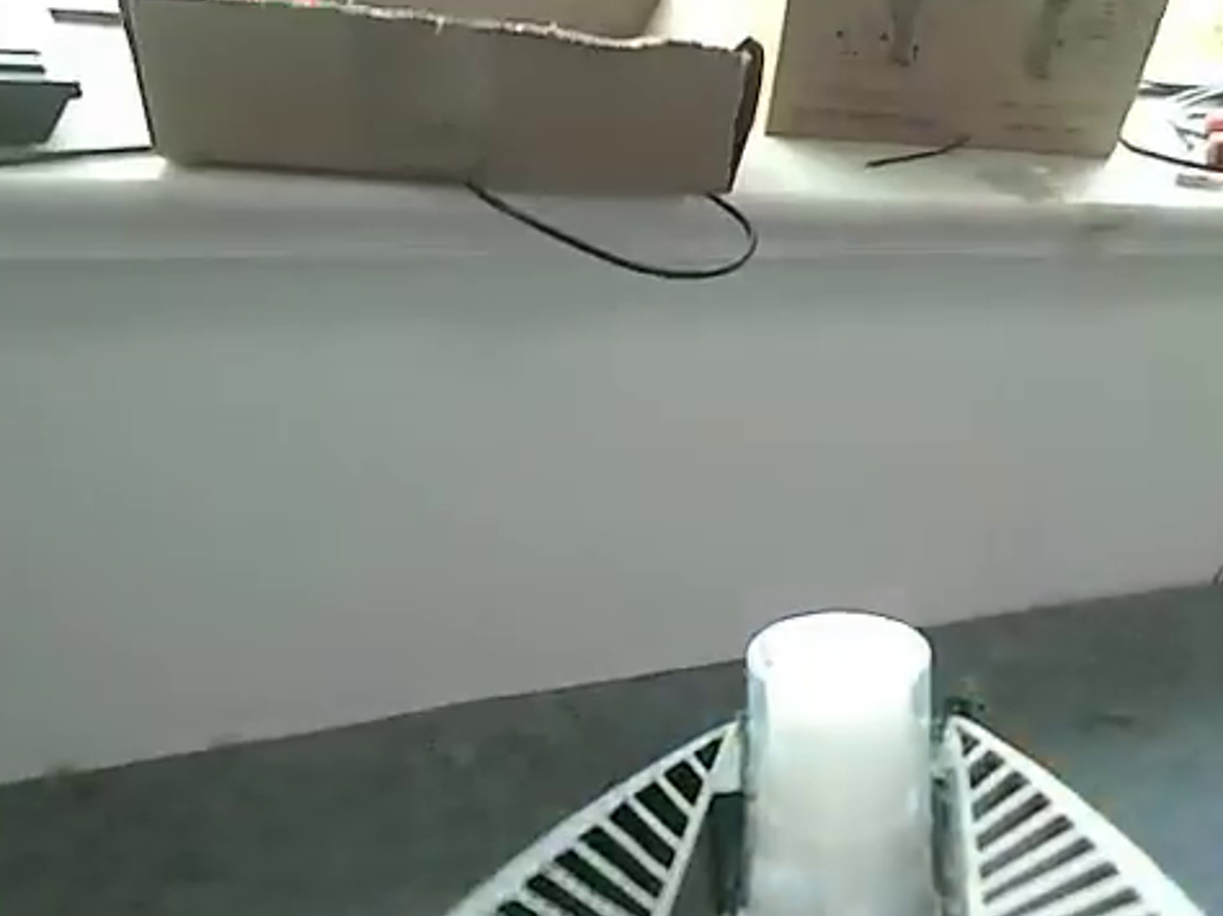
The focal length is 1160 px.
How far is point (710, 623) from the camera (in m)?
0.591
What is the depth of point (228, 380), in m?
0.419
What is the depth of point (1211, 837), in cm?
56.8
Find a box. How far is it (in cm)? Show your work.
Location: (408, 89)
Edge pixels: (140, 79), (757, 79)
Apparent size = 757 - 140 = 617 px
True size ≈ 17.6 cm
Depth = focal length · true size / apparent size = 1160 · 17.6 / 617 = 33.1 cm
